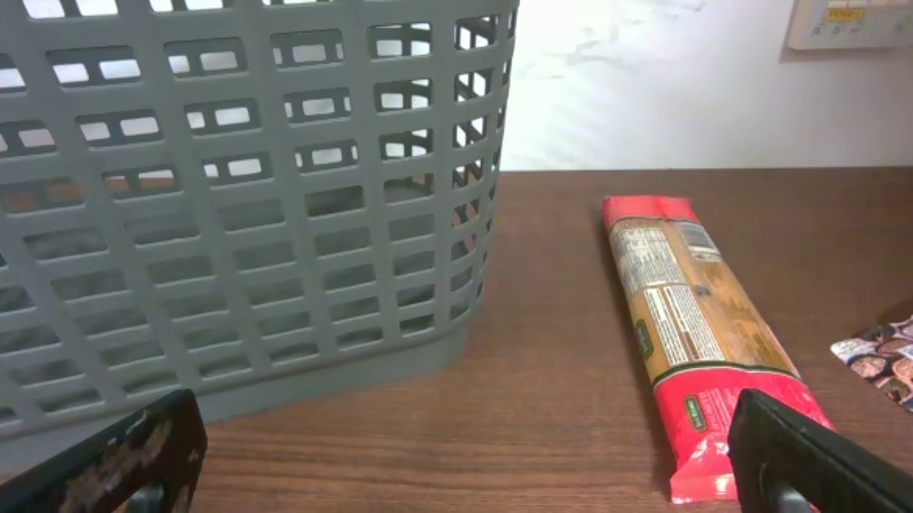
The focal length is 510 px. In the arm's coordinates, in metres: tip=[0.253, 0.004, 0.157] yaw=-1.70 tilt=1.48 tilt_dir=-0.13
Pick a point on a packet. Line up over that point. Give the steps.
Packet: at (703, 336)
Going straight down, the gripper lands: below the picture
Gap right in the picture ≈ 0.141 m
Gap up in the picture ≈ 0.177 m
Picture right, in the arm's axes = (cos(yaw), sin(yaw)) = (cos(-1.70), sin(-1.70)) = (-0.129, -0.992)
Picture up, in the arm's axes = (-sin(yaw), cos(yaw)) = (0.992, -0.129)
Move = gap right × picture right + gap up × picture up = 0.141 × (-0.129, -0.992) + 0.177 × (0.992, -0.129) = (0.157, -0.163) m
Goal = tip + move = (0.253, 0.004) + (0.157, -0.163) = (0.410, -0.159) m
Distance to move = √(0.157² + (-0.163)²) = 0.226 m
Lined up before moving (within 0.02 m)? 0.226 ≥ 0.02, so no
